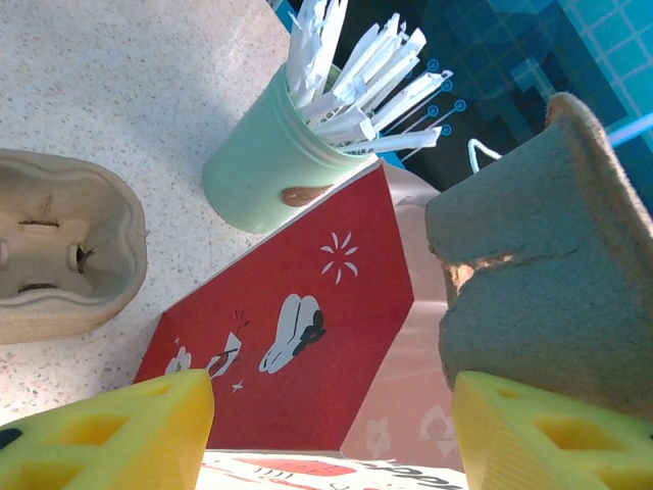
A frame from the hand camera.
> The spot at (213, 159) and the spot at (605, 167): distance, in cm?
Around 36.9cm, point to point.
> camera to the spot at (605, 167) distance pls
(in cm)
I'd estimate 7.6cm.
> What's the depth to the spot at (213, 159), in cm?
39.8cm or so.
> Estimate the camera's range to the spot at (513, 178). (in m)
About 0.095m.
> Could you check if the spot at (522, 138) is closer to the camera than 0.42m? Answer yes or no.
No.
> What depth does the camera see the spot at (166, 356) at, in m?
Approximately 0.259m.
